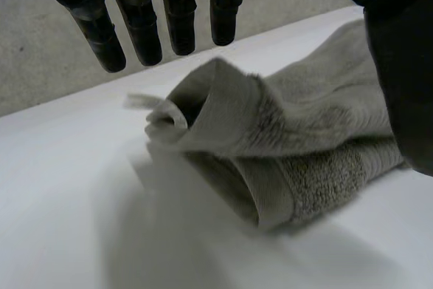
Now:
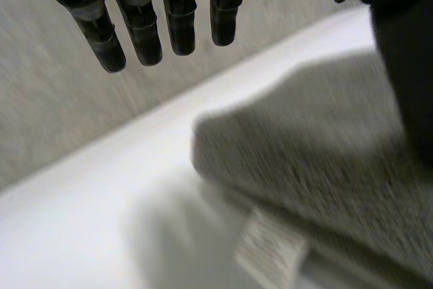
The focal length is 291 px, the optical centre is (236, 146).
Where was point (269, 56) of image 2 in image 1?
[281, 35]
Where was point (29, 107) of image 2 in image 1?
[52, 42]
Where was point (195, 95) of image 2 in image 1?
[205, 59]
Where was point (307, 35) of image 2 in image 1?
[321, 21]
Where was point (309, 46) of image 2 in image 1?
[320, 32]
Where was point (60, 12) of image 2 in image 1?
out of view
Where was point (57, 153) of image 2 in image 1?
[71, 89]
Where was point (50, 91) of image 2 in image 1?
[73, 30]
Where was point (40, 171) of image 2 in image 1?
[54, 103]
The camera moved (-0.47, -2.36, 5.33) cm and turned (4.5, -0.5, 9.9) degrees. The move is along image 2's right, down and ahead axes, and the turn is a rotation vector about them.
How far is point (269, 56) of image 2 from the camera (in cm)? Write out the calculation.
Match in image 1: (281, 35)
Lens distortion: small
With the camera's turn undone = (281, 35) rotated by (-4.5, 0.5, -9.9) degrees = (265, 54)
Shift in x = 265 - 269 = -4 px, too small to triangulate
Depth by eye ≈ 67.7 cm
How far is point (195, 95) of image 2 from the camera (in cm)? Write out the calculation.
Match in image 1: (205, 59)
Lens distortion: small
With the camera's turn undone = (205, 59) rotated by (-4.5, 0.5, -9.9) degrees = (196, 90)
Shift in y = 90 - 95 = -5 px, too small to triangulate
Depth by eye ≈ 58.2 cm
